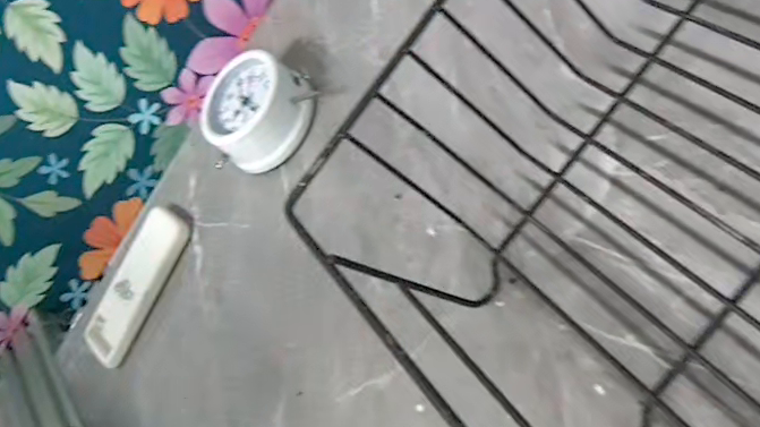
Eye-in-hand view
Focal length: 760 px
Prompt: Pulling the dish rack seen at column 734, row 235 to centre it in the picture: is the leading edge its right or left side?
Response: left

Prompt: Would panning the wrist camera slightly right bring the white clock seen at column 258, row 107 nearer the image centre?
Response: no

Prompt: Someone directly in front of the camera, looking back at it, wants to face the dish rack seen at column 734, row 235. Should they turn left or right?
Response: left

